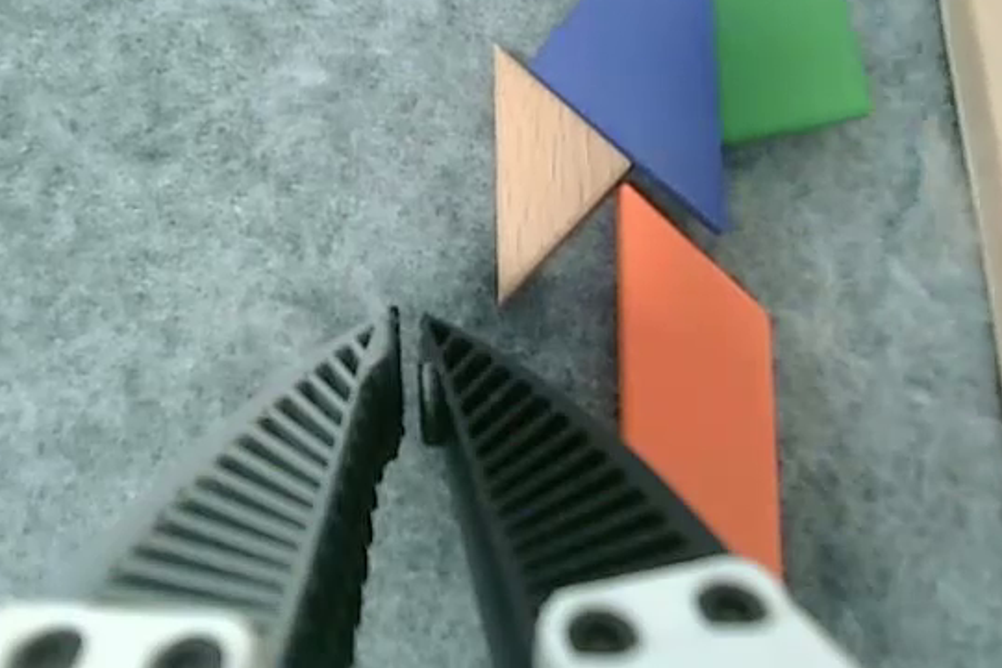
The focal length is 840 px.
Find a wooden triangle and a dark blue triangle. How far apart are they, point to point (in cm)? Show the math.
Wooden triangle: at (545, 165), depth ≈ 13.5 cm
Dark blue triangle: at (649, 73), depth ≈ 13.6 cm
Gap across the image ≈ 2.2 cm
Depth gap = 13.6 − 13.5 = 0.1 cm
Total distance = √(gap across the image² + depth gap²) = √(2.2² + 0.1²) = 2.2 cm
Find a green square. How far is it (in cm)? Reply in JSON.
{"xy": [786, 37], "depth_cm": 14.3}
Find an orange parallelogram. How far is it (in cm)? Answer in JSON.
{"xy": [693, 371], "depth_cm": 12.8}
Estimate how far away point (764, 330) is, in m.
0.131
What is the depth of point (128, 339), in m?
0.138
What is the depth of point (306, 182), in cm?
14.4
